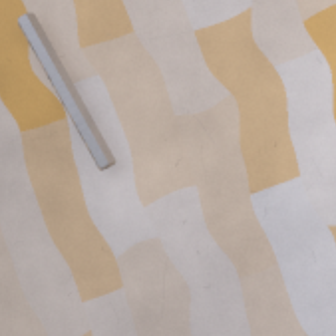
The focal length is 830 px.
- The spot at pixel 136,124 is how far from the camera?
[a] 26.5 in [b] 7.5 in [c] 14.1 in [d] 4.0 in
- [c] 14.1 in
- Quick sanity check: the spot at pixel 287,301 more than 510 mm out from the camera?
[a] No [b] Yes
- [a] No
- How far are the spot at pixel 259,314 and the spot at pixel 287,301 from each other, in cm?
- 1.3 cm.
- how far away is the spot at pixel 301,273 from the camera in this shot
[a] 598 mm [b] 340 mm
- [b] 340 mm
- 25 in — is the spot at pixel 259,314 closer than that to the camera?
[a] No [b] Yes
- [b] Yes
